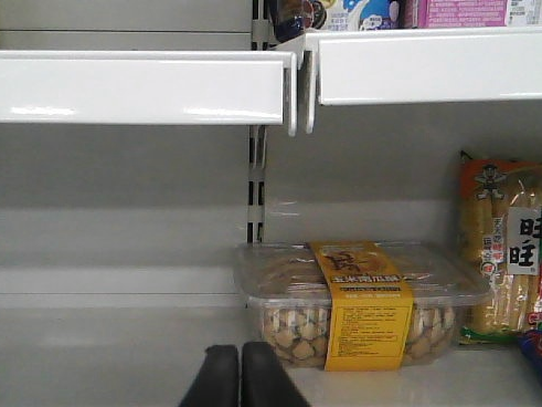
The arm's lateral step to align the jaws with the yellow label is 5 in to the right.
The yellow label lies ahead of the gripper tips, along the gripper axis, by 14 in.
